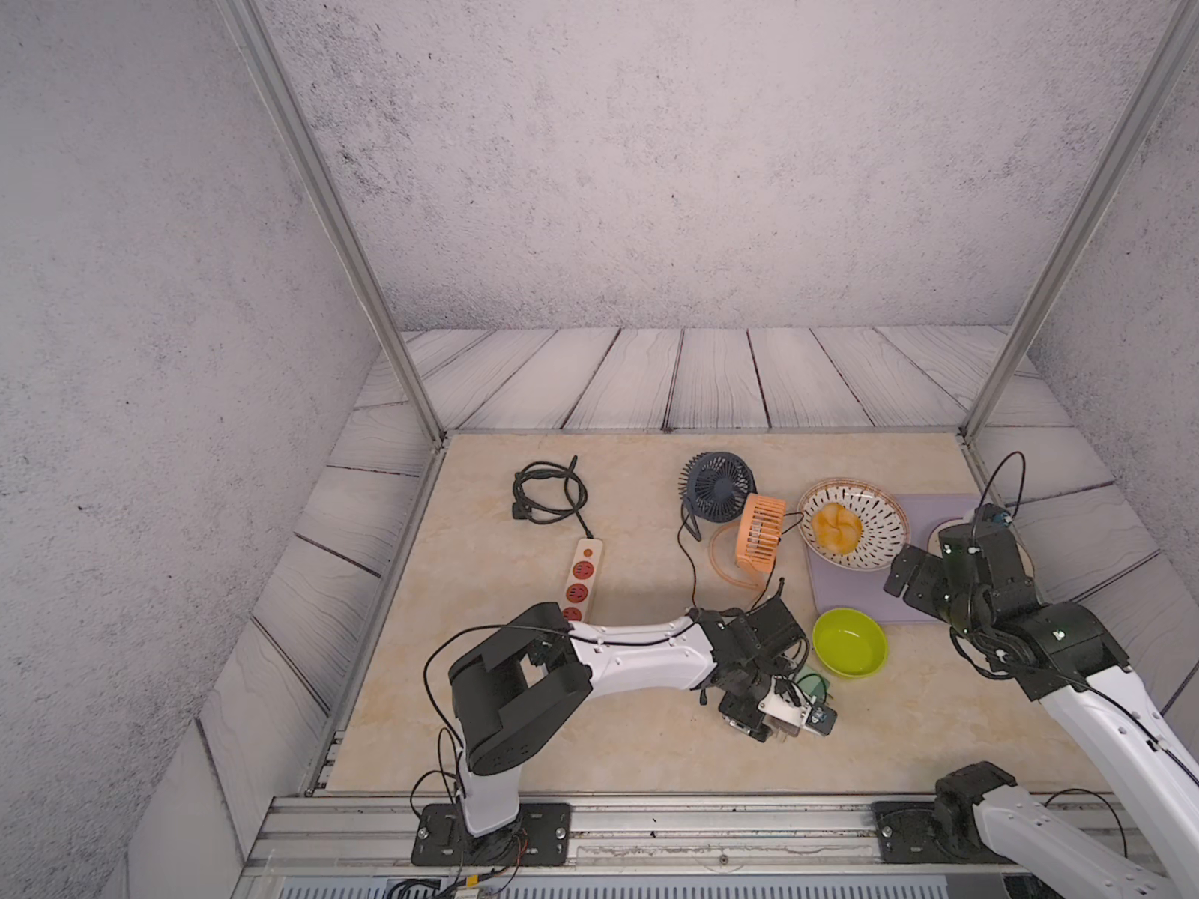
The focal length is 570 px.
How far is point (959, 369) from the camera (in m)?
1.156
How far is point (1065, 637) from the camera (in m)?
0.483
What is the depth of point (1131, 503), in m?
0.847
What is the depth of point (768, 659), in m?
0.694
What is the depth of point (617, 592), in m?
0.982
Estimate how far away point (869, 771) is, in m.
0.805
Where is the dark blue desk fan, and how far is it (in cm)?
(715, 486), 101.9 cm
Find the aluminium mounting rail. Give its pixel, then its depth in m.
(806, 834), 0.759 m
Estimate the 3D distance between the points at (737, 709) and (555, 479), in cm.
58.9
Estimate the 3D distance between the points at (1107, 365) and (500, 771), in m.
1.014
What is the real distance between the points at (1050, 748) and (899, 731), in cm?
21.5
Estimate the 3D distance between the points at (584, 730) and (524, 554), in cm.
34.1
